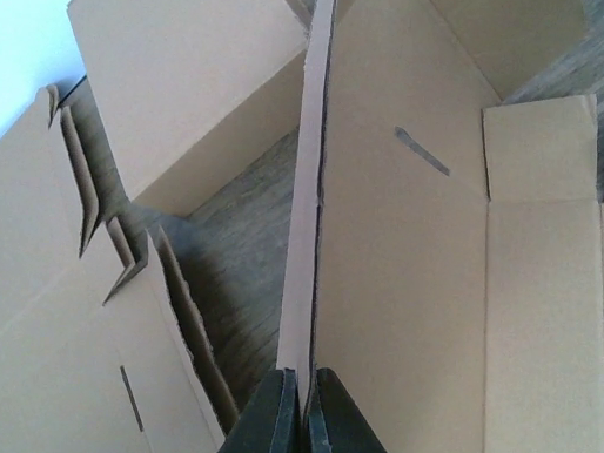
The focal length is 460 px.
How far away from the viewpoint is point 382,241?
17.6 cm

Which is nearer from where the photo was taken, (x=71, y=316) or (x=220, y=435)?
(x=220, y=435)

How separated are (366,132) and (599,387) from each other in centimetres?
17.9

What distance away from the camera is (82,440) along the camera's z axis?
15.65 inches

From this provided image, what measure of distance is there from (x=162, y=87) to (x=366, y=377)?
291mm

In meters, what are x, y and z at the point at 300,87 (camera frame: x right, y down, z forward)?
(-0.001, -0.100, 0.331)

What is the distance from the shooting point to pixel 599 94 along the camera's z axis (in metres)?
0.267

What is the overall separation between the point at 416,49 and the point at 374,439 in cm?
18.6

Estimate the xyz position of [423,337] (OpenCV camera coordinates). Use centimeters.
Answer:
(5.2, 4.8, 19.9)

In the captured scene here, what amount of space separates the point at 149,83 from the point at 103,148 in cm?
14.6

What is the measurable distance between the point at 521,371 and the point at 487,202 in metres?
0.096

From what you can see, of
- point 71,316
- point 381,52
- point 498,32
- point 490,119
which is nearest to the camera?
point 381,52

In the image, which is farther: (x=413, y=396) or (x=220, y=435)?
(x=220, y=435)

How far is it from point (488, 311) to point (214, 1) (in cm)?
29.8

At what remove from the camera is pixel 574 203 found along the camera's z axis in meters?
0.252

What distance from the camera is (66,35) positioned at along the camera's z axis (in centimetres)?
52.2

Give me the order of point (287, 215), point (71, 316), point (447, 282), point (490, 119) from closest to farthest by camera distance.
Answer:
point (447, 282), point (490, 119), point (287, 215), point (71, 316)

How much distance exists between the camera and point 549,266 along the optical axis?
25.2cm

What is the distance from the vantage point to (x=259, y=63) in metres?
0.317

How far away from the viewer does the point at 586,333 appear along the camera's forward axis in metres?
0.237

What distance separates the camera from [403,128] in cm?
19.7

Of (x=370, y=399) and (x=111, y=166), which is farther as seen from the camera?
(x=111, y=166)

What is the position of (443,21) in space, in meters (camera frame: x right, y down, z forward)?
(0.071, -0.102, 0.229)
